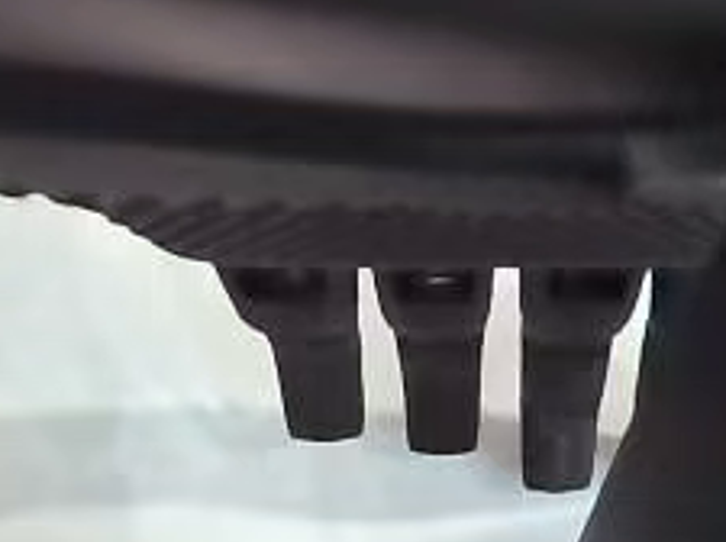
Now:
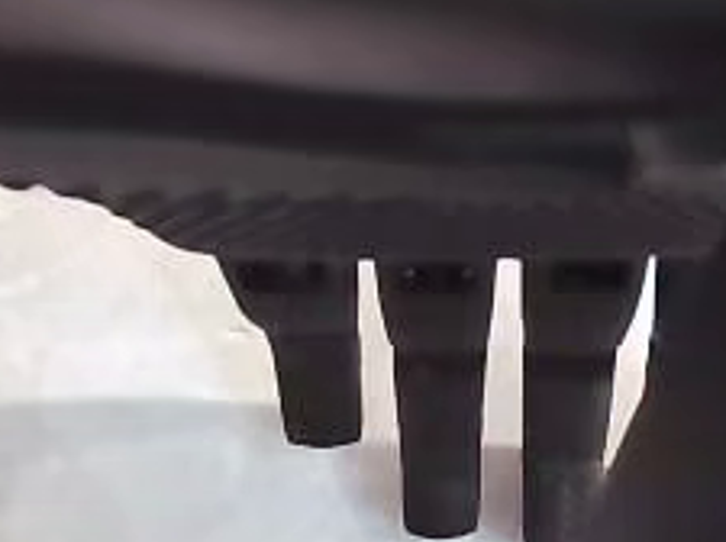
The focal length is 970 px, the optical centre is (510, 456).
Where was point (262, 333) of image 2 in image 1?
on the gripper
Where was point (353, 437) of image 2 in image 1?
on the gripper
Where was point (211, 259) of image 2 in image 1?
on the gripper
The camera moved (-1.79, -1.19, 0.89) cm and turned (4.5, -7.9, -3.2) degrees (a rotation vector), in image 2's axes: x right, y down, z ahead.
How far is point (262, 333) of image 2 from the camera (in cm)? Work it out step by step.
Same point in image 1: it moves with the camera, so can't triangulate
Depth by eye ≈ 5.6 cm
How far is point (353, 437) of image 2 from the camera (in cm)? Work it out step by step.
Same point in image 1: it moves with the camera, so can't triangulate
Depth by eye ≈ 6.3 cm
